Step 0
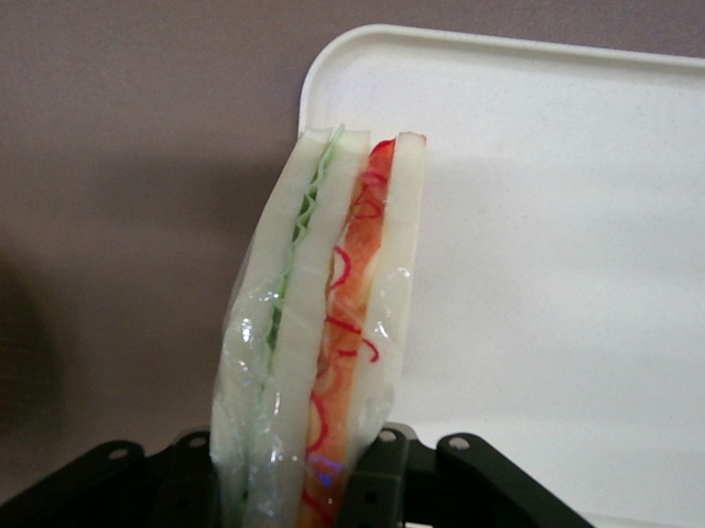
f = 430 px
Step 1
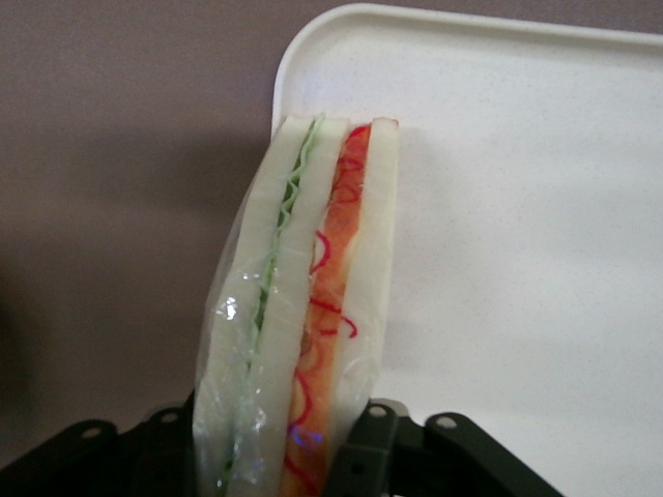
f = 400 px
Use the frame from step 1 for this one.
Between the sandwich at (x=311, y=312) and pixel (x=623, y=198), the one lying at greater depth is pixel (x=623, y=198).
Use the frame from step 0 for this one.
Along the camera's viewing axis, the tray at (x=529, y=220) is 21.2 centimetres out.
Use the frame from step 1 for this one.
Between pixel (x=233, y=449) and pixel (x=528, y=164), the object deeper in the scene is pixel (x=528, y=164).
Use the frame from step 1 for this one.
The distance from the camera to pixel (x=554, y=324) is 19.4 centimetres.
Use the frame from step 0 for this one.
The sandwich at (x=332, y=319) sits 12.8 centimetres from the camera.
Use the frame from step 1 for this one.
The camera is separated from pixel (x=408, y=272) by 19.4 centimetres.
